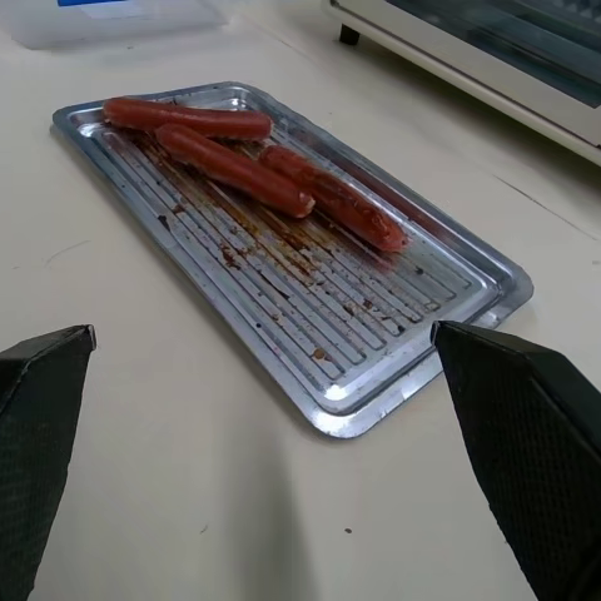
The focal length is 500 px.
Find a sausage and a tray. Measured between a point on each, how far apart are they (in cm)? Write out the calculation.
Sausage: pixel (189, 147), depth ≈ 25.6 cm
Tray: pixel (336, 313), depth ≈ 21.4 cm
Offset across the image ≈ 10.9 cm
Depth offset = 25.6 − 21.4 = 4.2 cm
Total distance = √(offset across the image² + depth offset²) = √(10.9² + 4.2²) = 11.7 cm
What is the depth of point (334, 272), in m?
0.232
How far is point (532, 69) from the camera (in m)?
0.326
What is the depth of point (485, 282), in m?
0.243
